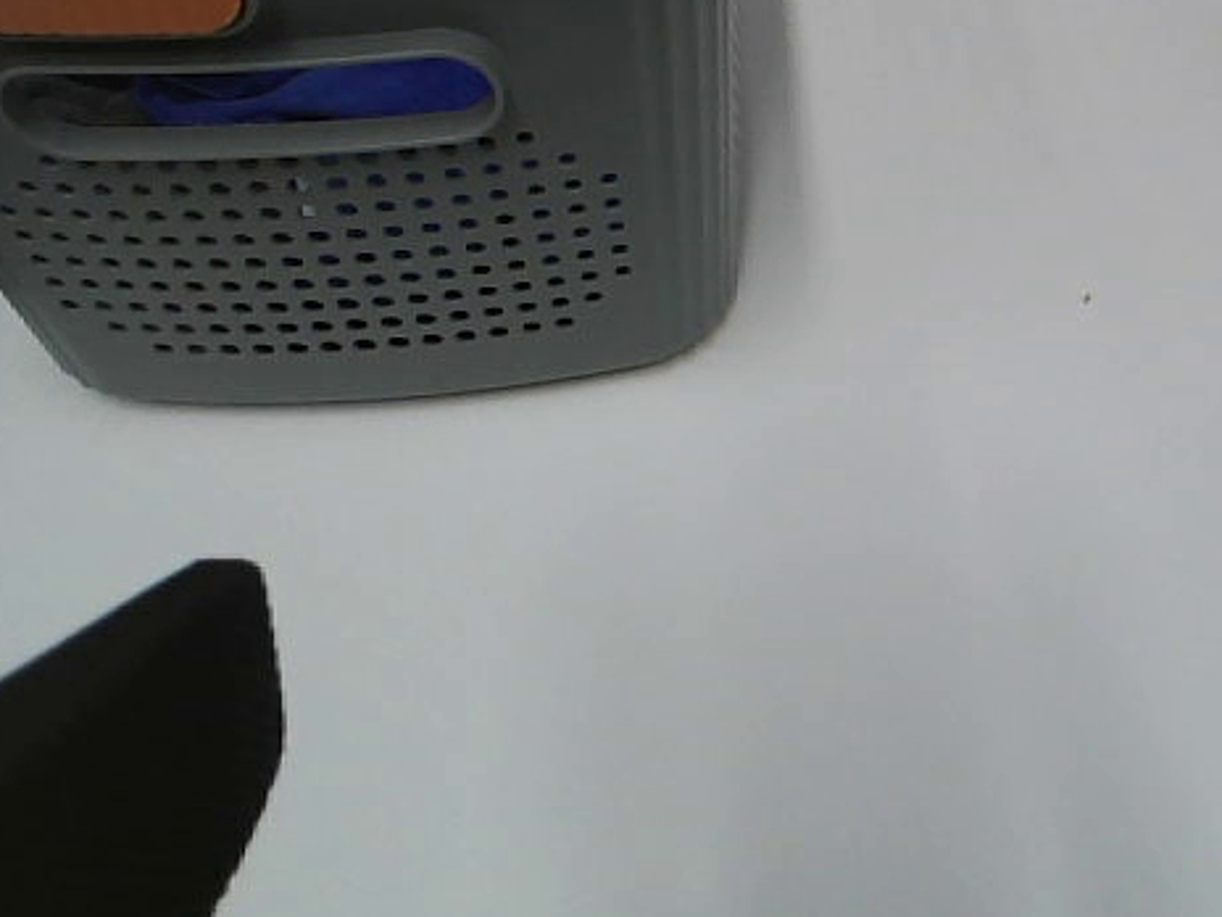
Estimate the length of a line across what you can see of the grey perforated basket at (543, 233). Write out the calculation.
Actual size ≈ 23.2 cm
Opposite edges: (17, 305), (728, 27)
Size in pixels = √((728 - 17)² + (305 - 27)²) = 763 px
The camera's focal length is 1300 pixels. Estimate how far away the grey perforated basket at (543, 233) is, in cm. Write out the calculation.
Depth = focal length · actual size / size in pixels = 1300 · 23.2 / 763 = 39.5 cm
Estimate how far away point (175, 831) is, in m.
0.101
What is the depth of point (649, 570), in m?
0.401
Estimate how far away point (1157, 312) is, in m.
0.469
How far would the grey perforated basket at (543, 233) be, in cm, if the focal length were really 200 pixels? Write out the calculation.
Depth = focal length · actual size / size in pixels = 200 · 23.2 / 763 = 6.1 cm
